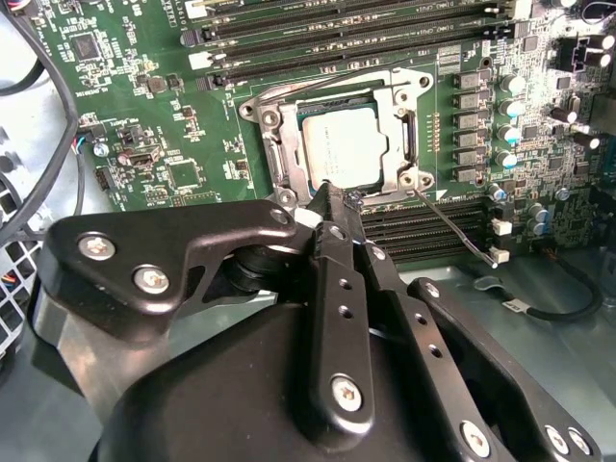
Prompt: Please report the distance between the lens and the cpu near (x=345, y=143).
Response: 20.6 cm

Prompt: 2.7 cm wide hole, the cpu near (x=345, y=143) pass or not
Response: No

